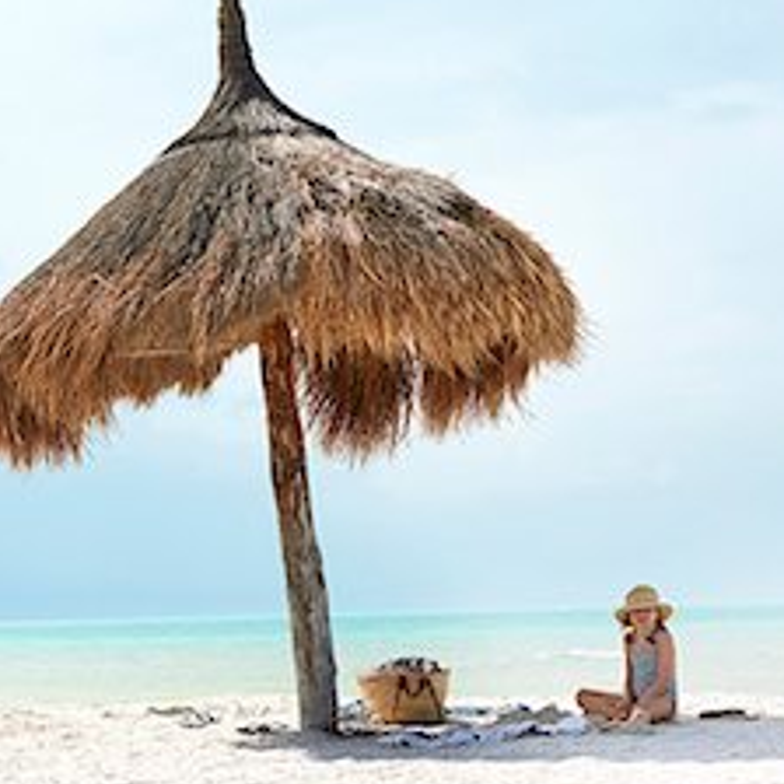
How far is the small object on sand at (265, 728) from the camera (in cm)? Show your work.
Edges: (236, 729), (288, 729)
Physical span ≈ 23.5 cm
Apparent span = 288 - 236 = 52 px
Focal length ≈ 1880 px
Distance = focal length * physical span / apparent span = 1880 * 23.5 / 52 = 849.6 cm
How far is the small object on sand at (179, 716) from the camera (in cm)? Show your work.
Edges: (148, 714), (219, 719)
Physical span ≈ 35.1 cm
Apparent span = sqrt((219 - 148)^2 + (719 - 714)^2) = 71 px
Distance = focal length * physical span / apparent span = 1880 * 35.1 / 71 = 929.4 cm
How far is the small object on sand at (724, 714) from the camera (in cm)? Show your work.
Edges: (696, 715), (759, 715)
Physical span ≈ 28.0 cm
Apparent span = 759 - 696 = 63 px
Distance = focal length * physical span / apparent span = 1880 * 28.0 / 63 = 835.6 cm
